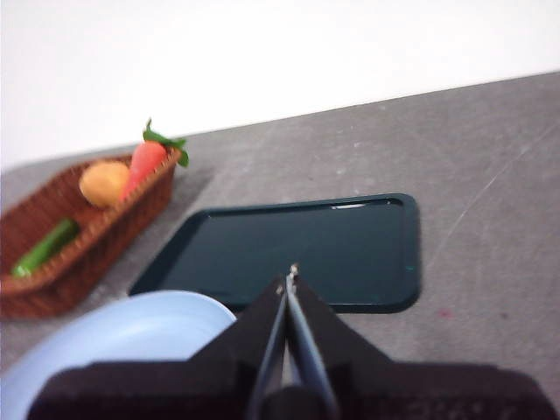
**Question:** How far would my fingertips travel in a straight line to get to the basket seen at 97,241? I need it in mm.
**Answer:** Roughly 328 mm.

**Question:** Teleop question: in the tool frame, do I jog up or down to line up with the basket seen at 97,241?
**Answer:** Down.

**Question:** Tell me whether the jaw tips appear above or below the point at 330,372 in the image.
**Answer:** Above.

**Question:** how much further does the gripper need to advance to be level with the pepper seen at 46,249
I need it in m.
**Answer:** Roughly 0.280 m.

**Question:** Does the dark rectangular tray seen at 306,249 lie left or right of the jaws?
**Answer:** Right.

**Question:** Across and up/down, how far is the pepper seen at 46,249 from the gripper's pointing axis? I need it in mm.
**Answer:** 260 mm left, 125 mm down.

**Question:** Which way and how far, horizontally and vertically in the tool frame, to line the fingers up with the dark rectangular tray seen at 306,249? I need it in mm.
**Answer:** 18 mm right, 101 mm down.

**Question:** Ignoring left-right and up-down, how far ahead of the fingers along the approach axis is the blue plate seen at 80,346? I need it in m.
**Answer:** Roughly 0.159 m.

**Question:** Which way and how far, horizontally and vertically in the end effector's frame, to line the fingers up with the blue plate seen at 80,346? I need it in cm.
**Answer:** 17.1 cm left, 15.1 cm down.

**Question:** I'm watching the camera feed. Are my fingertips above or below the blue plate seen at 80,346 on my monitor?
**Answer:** Above.

